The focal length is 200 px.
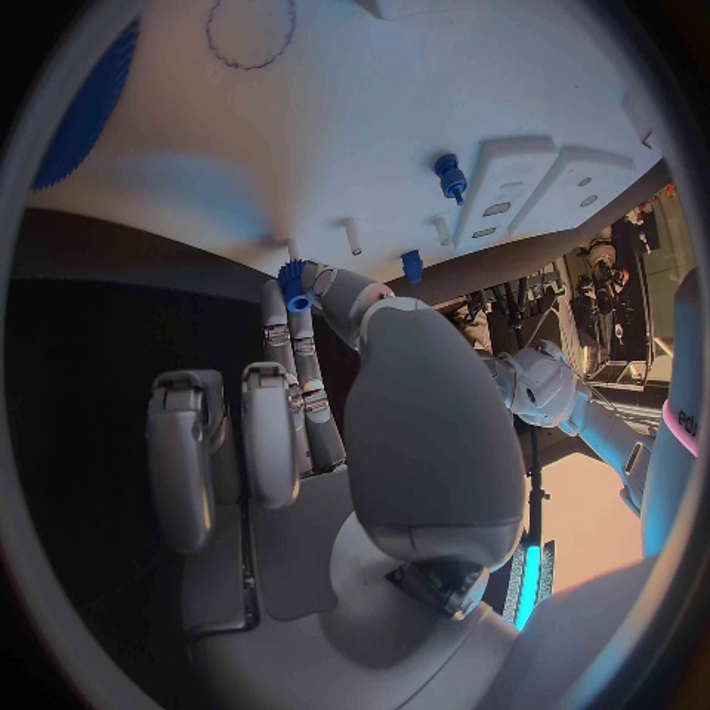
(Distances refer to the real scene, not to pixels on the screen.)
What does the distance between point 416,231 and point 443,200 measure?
0.04m

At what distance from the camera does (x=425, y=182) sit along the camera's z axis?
0.10m

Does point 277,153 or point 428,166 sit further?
point 428,166

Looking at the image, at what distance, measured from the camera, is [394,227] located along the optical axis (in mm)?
139

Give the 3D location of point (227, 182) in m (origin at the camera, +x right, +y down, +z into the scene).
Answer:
(-0.053, -0.060, 0.065)

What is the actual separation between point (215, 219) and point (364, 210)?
8.8cm

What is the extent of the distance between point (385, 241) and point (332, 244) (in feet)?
0.16

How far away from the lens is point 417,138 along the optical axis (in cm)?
6.8

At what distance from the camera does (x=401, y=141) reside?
6.9 cm

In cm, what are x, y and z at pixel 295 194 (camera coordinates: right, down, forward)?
(-2.7, -6.5, 8.7)

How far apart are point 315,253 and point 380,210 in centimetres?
5.8

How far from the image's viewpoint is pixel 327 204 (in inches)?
3.98

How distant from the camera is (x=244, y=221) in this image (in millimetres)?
91

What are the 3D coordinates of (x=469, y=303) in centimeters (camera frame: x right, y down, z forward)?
(90.2, -30.6, 132.3)

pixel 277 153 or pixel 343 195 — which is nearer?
pixel 277 153

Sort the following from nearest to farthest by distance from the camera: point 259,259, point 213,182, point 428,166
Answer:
point 213,182 → point 428,166 → point 259,259

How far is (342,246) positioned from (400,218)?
48 millimetres

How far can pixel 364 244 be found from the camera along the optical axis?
0.15 m

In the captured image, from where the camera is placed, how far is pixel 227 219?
85 mm

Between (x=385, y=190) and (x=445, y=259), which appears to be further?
(x=445, y=259)

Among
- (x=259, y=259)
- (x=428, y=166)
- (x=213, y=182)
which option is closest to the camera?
(x=213, y=182)

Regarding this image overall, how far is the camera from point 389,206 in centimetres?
11.4

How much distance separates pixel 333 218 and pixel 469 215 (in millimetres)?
102
